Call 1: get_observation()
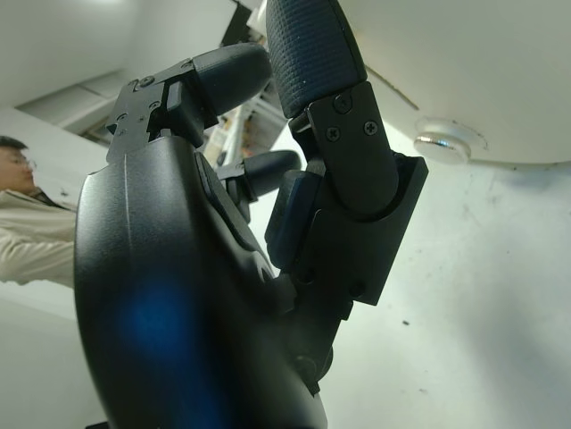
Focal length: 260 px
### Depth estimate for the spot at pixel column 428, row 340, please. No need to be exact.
7 in

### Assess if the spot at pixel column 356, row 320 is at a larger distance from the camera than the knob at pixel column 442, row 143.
Yes

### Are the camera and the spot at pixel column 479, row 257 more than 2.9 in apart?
Yes

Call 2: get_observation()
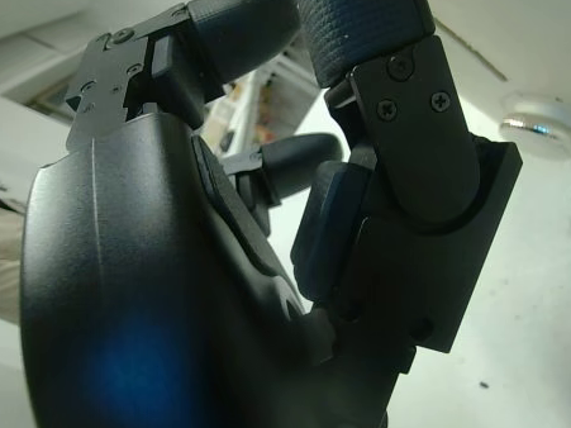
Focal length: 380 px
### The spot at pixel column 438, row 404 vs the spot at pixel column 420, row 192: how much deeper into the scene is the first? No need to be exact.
5 in

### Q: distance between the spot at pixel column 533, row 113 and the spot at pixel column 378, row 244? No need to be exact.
5 in

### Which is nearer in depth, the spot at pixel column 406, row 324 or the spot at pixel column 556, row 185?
The spot at pixel column 406, row 324

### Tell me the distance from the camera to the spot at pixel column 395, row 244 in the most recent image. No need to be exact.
3 in

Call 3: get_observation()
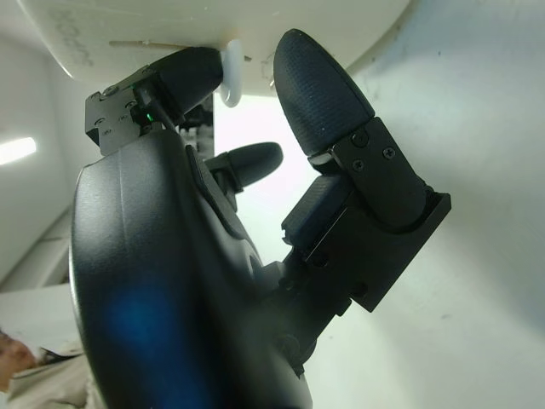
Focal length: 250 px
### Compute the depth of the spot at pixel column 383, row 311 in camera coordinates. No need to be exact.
7 in

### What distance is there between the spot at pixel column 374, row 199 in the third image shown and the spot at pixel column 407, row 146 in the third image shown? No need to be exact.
3 in

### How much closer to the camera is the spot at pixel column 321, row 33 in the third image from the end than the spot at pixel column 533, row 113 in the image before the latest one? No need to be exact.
3 in

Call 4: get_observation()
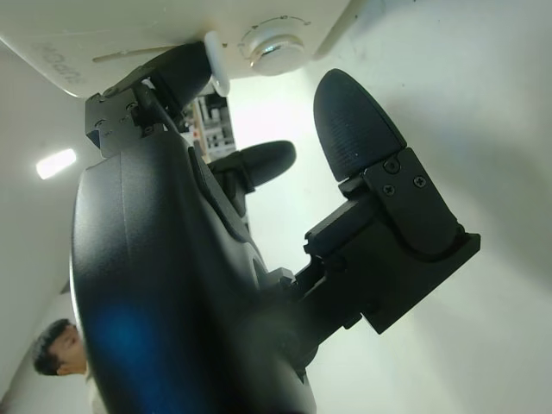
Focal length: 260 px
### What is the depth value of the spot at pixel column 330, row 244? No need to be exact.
3 in

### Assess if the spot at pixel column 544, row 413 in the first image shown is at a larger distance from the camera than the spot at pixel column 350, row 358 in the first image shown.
No

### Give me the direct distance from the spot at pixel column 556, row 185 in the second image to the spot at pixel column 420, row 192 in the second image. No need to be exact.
7 in

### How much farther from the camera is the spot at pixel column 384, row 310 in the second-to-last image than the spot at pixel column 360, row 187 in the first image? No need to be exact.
4 in

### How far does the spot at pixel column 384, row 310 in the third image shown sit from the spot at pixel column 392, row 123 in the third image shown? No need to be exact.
5 in

